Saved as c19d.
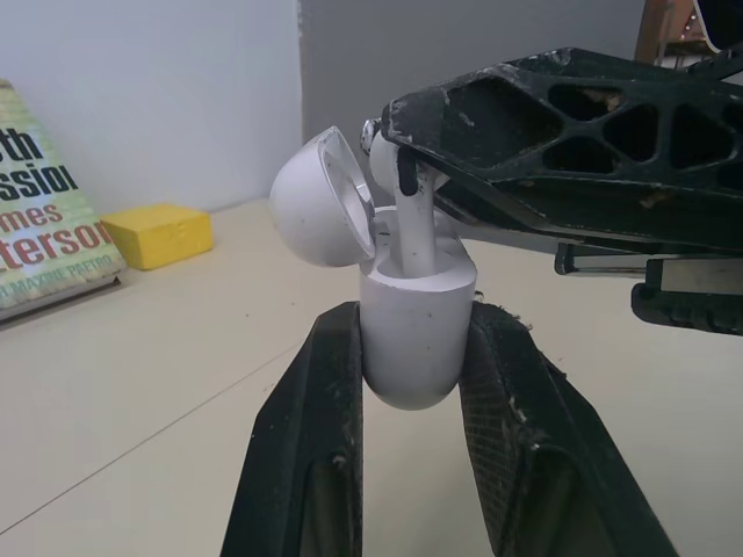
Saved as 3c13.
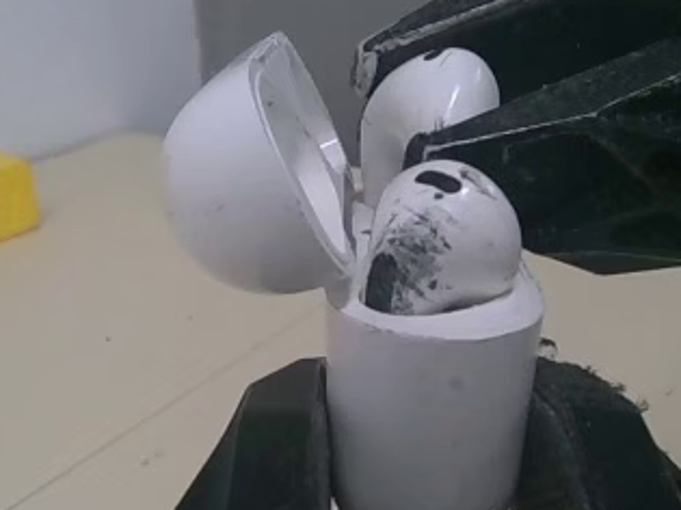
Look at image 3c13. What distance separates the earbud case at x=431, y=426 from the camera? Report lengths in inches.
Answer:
roughly 2.9 inches
